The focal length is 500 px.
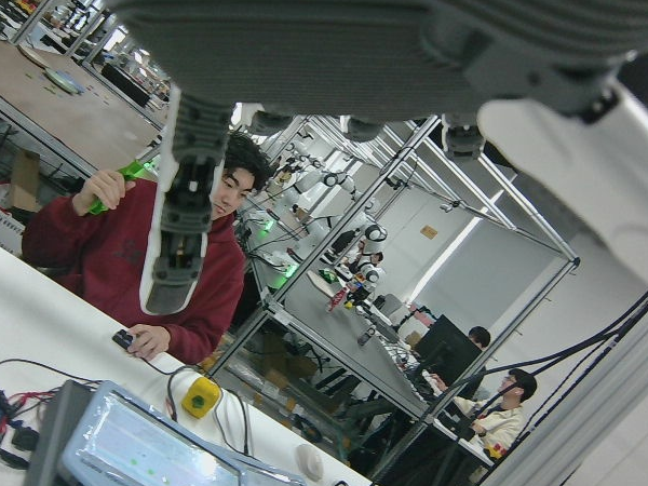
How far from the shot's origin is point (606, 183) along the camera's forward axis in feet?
0.268

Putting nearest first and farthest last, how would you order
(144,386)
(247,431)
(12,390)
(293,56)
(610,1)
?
(610,1) < (293,56) < (12,390) < (144,386) < (247,431)

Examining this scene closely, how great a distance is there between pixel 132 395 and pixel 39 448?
7.54 inches

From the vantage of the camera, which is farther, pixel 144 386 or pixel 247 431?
pixel 247 431

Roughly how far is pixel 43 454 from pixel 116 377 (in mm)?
300

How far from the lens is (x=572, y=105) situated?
0.078 meters

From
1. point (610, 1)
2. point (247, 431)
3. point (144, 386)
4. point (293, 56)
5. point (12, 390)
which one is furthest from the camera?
point (247, 431)

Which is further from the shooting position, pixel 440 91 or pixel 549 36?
pixel 440 91

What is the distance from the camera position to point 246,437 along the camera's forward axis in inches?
44.06

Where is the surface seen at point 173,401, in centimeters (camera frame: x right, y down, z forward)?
(-31.0, 32.5, 102.6)

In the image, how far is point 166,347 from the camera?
1128 millimetres

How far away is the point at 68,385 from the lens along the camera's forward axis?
77.7 cm

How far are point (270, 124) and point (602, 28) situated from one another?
11.2 centimetres

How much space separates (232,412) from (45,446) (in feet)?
1.871

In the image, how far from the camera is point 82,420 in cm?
71.2

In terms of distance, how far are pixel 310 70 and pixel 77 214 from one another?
4.536 feet

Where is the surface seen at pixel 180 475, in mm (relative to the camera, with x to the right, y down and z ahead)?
(-221, 360, 772)

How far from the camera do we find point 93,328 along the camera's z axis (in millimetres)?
1021

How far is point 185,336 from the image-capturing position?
50.32 inches

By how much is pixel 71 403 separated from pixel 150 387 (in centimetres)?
26.6

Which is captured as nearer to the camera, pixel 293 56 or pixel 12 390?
pixel 293 56

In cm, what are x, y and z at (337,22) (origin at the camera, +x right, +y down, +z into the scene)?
(0.2, -3.4, 7.7)

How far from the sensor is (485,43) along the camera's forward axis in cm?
7.5
